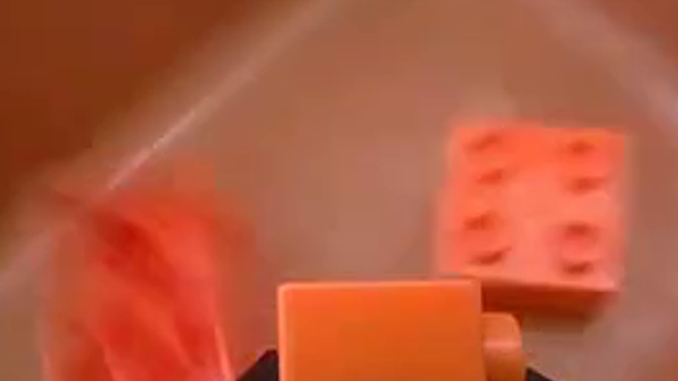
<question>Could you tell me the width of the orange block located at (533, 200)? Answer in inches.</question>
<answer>1.3</answer>
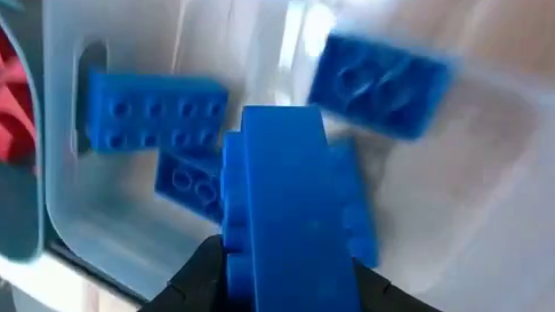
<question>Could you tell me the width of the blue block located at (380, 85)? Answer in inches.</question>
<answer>1.3</answer>
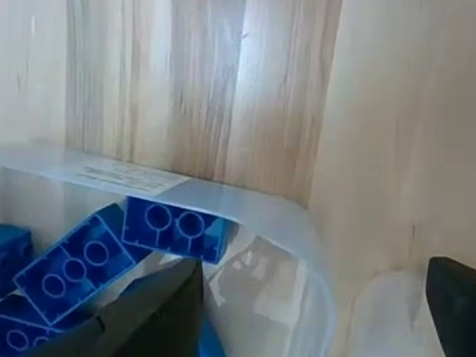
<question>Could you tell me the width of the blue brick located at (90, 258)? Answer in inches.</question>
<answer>1.2</answer>
